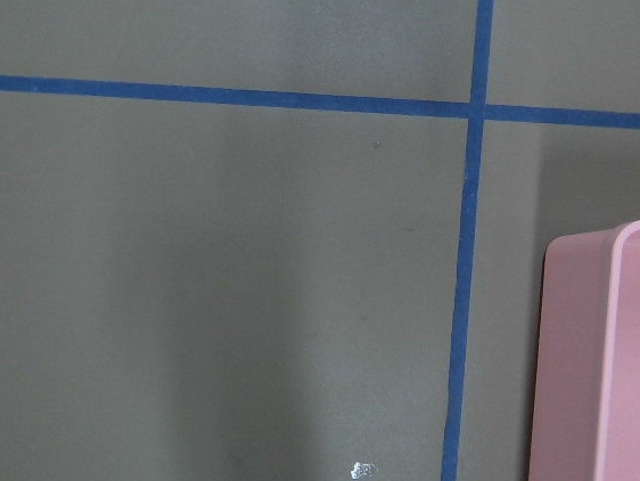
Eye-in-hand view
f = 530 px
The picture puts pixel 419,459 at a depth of 0.345 m.
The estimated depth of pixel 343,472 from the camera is 0.347 m.
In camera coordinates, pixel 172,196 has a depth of 0.345 m.
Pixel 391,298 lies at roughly 0.342 m from the camera.
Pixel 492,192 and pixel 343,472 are 0.207 m apart.
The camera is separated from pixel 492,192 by 0.338 m.
